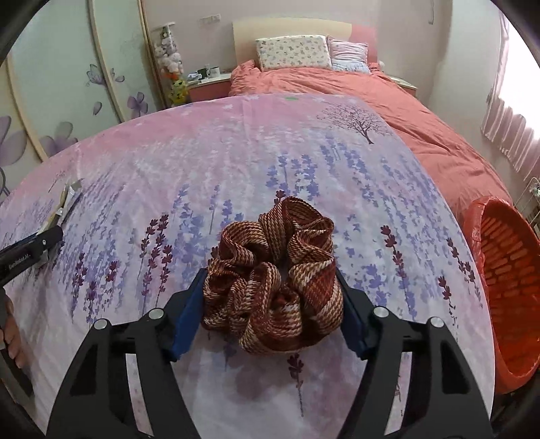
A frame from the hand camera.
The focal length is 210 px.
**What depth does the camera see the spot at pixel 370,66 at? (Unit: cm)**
The spot at pixel 370,66 sits about 153.1 cm away.

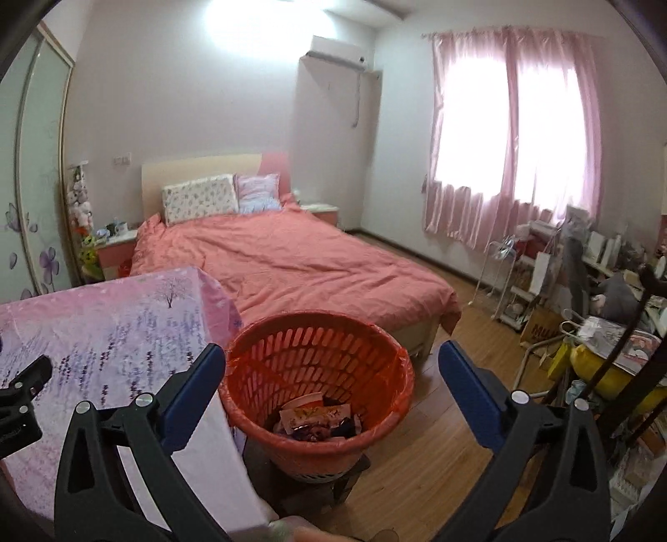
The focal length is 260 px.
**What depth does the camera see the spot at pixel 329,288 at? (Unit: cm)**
The spot at pixel 329,288 sits about 106.0 cm away.

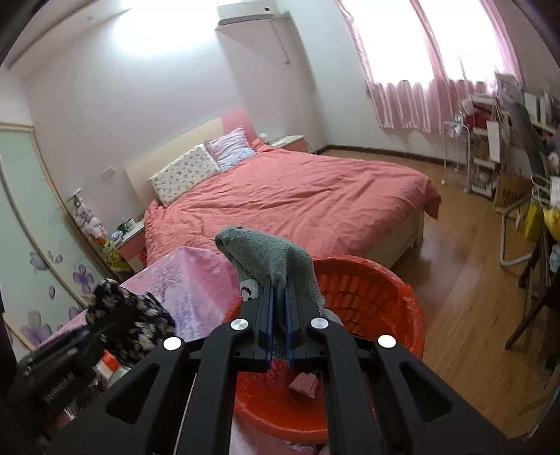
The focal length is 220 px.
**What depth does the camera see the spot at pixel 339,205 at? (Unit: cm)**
The spot at pixel 339,205 sits about 89.3 cm away.

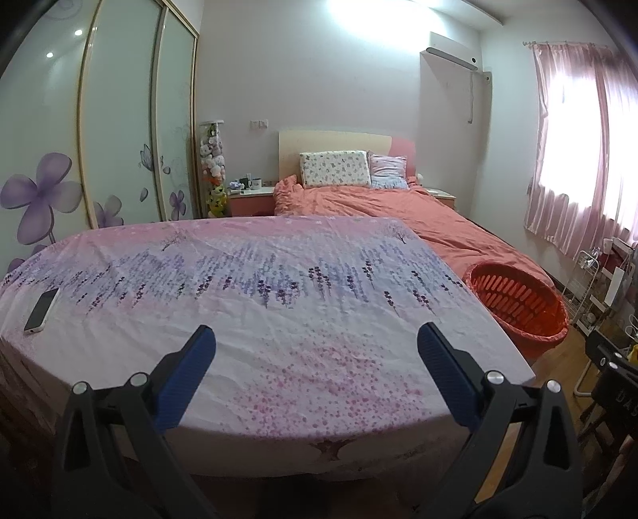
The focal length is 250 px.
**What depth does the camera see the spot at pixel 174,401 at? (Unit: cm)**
The spot at pixel 174,401 sits about 6.6 cm away.

